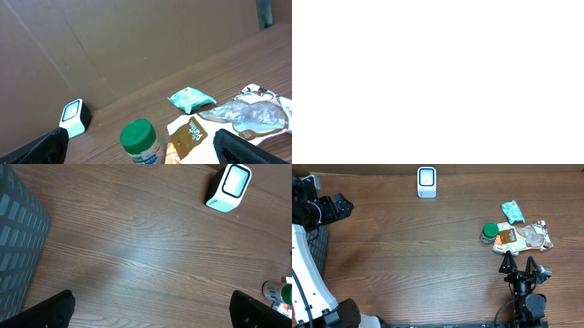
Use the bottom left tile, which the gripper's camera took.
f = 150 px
> The gripper tips — how far from the grey basket at (x=18, y=250)? [centimetres] Return JSON.
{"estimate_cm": 25.3}
